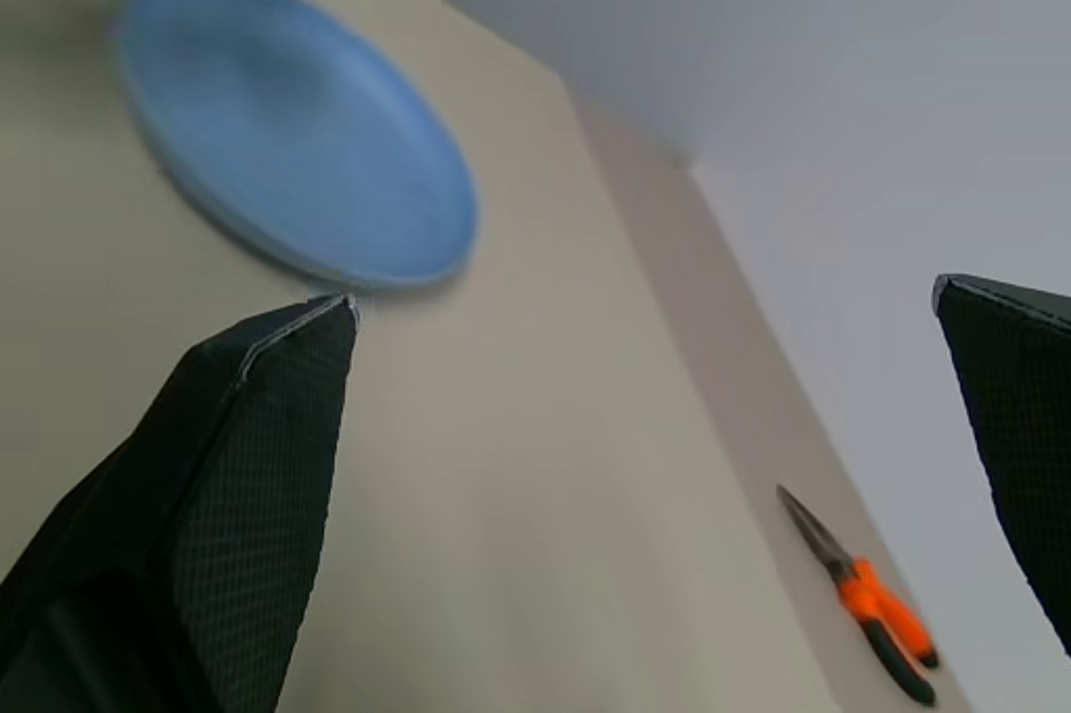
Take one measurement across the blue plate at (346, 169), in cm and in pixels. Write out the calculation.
True size ≈ 18.9 cm
Opposite edges: (123, 13), (467, 254)
Apparent size = √((467 − 123)² + (254 − 13)²) = 420 px
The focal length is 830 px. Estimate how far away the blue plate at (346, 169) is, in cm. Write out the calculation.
Depth = focal length × true size ÷ apparent size = 830 × 18.9 ÷ 420 = 37.3 cm
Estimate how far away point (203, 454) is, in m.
0.064
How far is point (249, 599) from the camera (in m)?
0.069
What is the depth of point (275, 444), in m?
0.076
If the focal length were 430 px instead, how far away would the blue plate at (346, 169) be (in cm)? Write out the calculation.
Depth = focal length × true size ÷ apparent size = 430 × 18.9 ÷ 420 = 19.3 cm
